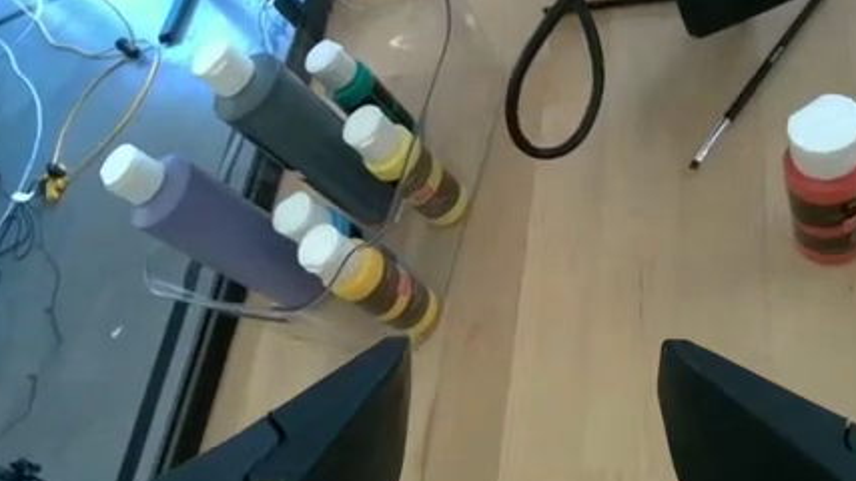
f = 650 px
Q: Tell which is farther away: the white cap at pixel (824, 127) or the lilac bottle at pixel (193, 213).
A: The lilac bottle.
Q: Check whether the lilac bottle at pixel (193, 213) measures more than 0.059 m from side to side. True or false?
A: False.
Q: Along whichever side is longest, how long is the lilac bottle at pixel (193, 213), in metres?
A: Around 0.156 m.
